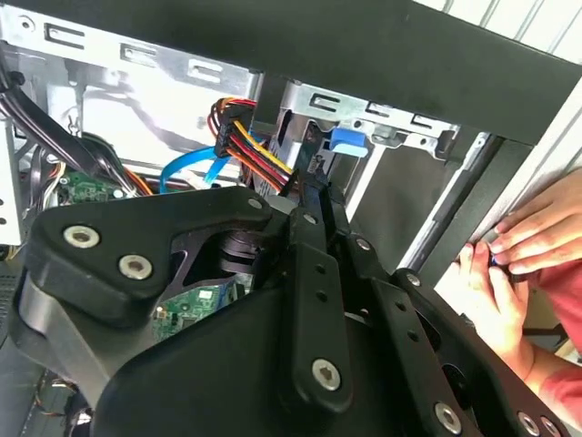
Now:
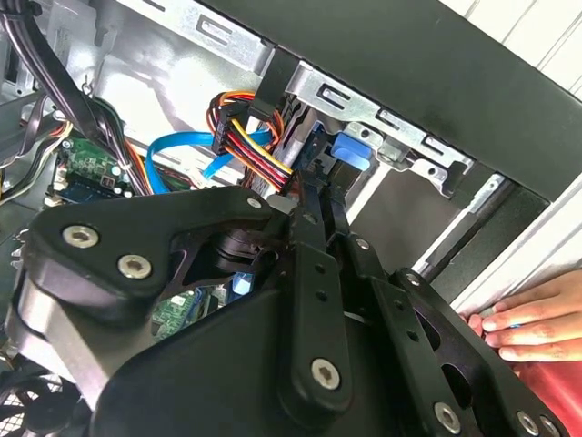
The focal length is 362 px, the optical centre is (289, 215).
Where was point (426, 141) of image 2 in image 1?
[414, 120]
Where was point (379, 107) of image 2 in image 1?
[368, 102]
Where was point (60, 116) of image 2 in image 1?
[53, 159]
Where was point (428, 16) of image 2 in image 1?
[398, 14]
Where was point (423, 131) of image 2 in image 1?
[410, 112]
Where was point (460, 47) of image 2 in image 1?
[431, 34]
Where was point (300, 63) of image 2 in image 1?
[289, 81]
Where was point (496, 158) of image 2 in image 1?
[479, 121]
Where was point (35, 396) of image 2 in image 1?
hidden
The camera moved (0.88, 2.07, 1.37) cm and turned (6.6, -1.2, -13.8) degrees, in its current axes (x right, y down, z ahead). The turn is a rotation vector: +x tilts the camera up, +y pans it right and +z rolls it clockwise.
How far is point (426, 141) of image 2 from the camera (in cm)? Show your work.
Match in image 1: (414, 120)
Lens distortion: small
Without the rotation = (414, 120) rotated by (-6.6, 1.2, 13.8) degrees = (434, 195)
Shift in y = 195 - 141 = 54 px
Pixels from centre = 195 - 215 = -20 px
Depth = (focal length * move down - pixels from centre * move ahead) / shift = (362 * 2.07 - (-20) * 1.37) / 54 = (749.34 - (-27.4)) / 54 = 776.74 / 54 = 14.4 cm
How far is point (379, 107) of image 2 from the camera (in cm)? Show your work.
Match in image 1: (368, 102)
Lens distortion: small
Without the rotation = (368, 102) rotated by (-6.6, 1.2, 13.8) degrees = (393, 168)
Shift in y = 168 - 107 = 61 px
Pixels from centre = 168 - 215 = -47 px
Depth = (focal length * move down - pixels from centre * move ahead) / shift = (362 * 2.07 - (-47) * 1.37) / 61 = (749.34 - (-64.39)) / 61 = 813.73 / 61 = 13.3 cm
